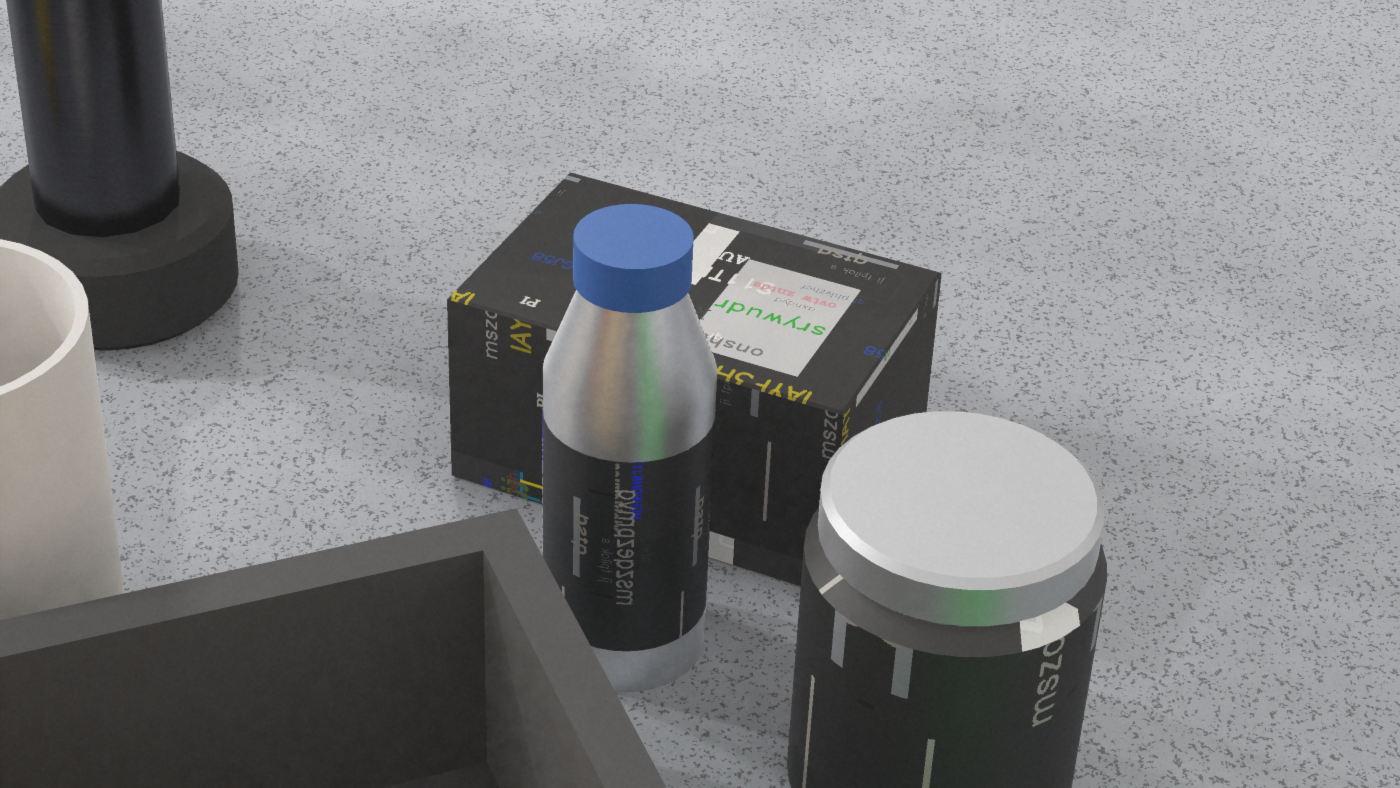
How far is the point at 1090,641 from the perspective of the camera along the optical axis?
2.037ft

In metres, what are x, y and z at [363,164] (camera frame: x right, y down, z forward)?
(-0.120, -0.082, 0.917)

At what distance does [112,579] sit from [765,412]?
18.1 cm

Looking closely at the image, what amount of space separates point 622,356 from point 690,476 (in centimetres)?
4.3

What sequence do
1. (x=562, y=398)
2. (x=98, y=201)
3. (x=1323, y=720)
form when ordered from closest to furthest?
(x=562, y=398)
(x=1323, y=720)
(x=98, y=201)

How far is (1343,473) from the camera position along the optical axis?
79.1 centimetres

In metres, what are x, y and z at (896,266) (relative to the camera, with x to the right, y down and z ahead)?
(0.058, -0.038, 0.756)

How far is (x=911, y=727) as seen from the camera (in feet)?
2.013

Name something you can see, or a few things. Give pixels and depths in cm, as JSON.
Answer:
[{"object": "bottle", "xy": [631, 447], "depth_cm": 65.0}]

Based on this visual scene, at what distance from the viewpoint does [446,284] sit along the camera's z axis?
85.7 centimetres

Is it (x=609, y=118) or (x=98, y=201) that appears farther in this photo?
(x=609, y=118)

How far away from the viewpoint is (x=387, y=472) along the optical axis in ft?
2.541

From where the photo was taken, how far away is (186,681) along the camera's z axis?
61.8 cm

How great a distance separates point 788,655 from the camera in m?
0.715

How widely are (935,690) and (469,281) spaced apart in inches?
8.26

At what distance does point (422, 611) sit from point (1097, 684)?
19.6 centimetres

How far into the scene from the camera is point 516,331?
28.76 inches

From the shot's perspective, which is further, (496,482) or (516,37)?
(516,37)
